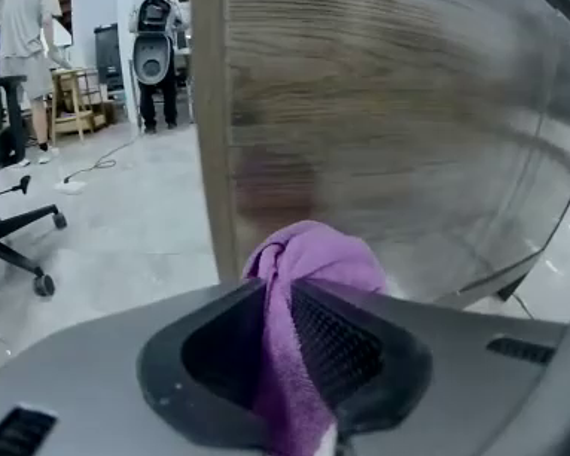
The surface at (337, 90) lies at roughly 11.8 centimetres from the camera.
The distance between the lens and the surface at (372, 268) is 13.0 centimetres.
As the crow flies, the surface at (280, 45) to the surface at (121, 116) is 315.6 centimetres.
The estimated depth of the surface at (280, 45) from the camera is 9.6 centimetres.
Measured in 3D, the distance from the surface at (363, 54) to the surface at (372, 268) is 12.9 centimetres.
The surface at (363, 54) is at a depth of 10.6 centimetres.
